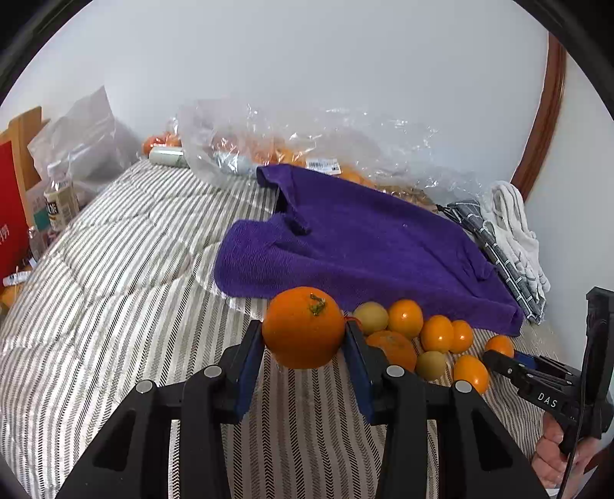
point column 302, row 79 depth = 35.2 cm
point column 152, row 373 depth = 10.9 cm
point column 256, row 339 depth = 10.0 cm
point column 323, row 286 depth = 17.3 cm
